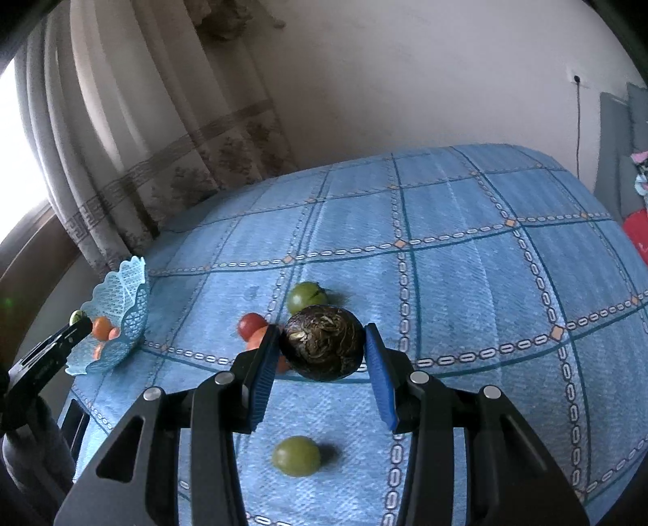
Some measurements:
Question: Confirm or deny: the dark fruit at x=322, y=340 is wider than 2 cm.
Answer: Yes.

Question: What's the camera depth reading for the red tomato at x=250, y=322?
Answer: 20 cm.

Question: Camera-wise, the green fruit at x=295, y=457 or the blue checked cloth at x=484, y=264, which is closer?
Answer: The green fruit.

